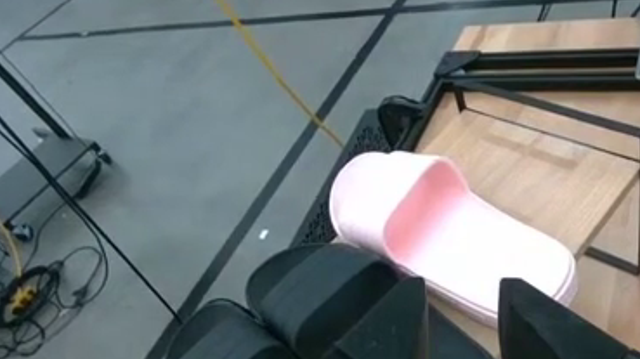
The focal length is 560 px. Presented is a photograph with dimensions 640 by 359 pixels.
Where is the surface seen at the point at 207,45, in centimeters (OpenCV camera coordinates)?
(-63.3, -77.0, 345.1)

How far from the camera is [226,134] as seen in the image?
2.684 meters

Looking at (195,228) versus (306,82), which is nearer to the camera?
(195,228)

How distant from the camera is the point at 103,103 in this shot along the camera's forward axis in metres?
3.418

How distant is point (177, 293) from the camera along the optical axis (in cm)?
205.8

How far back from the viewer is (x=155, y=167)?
272.3 centimetres

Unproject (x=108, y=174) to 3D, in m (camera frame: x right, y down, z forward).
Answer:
(-0.974, -0.019, 2.836)

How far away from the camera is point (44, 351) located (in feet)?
7.055

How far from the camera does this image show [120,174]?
2.794 m

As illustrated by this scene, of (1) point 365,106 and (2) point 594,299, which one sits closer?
(2) point 594,299

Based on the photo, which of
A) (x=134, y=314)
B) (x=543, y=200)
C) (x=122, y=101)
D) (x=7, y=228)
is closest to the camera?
(x=543, y=200)

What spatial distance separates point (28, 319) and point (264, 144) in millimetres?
1122

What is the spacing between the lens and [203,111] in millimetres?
2914

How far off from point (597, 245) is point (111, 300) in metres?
1.974

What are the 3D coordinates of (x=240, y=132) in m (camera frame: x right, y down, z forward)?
(-0.347, -0.209, 2.651)

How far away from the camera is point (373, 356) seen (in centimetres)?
7.2

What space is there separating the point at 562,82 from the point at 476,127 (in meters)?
0.235

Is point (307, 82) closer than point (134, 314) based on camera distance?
No

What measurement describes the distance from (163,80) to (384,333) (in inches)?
134.48

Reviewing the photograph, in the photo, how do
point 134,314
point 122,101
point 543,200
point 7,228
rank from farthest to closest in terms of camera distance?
point 122,101, point 7,228, point 134,314, point 543,200

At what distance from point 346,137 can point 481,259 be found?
1924 millimetres

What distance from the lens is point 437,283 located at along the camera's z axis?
15.77 inches

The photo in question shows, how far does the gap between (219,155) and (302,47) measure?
0.798 m
